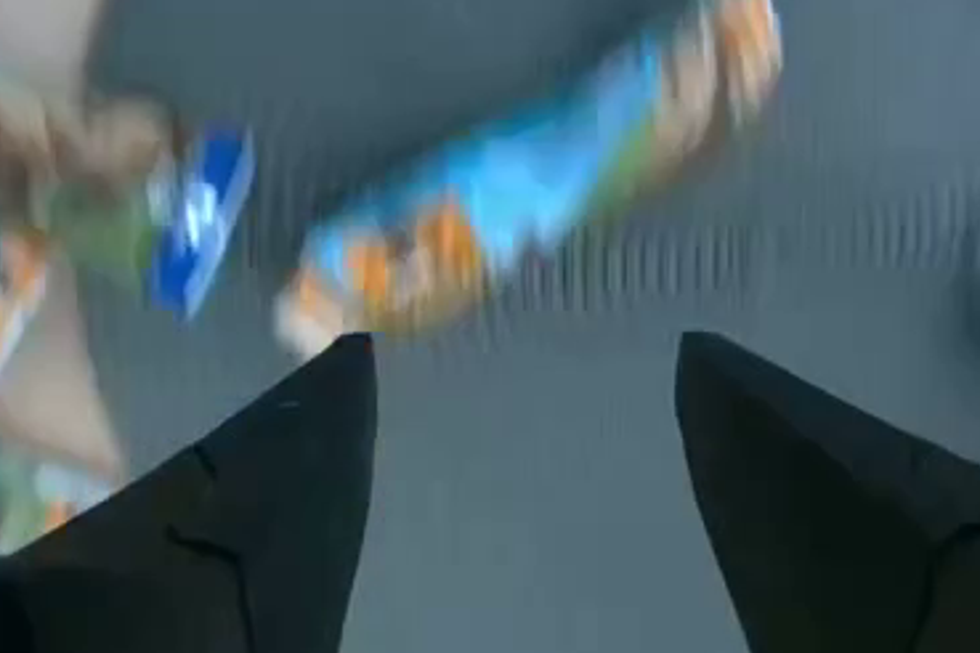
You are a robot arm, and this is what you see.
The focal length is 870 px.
Is the blue bar at pixel (x=537, y=189) beyond where the jaws end up after a 4.2 cm advance along their pointing direction? Write 1 for yes and 0 for no.
1
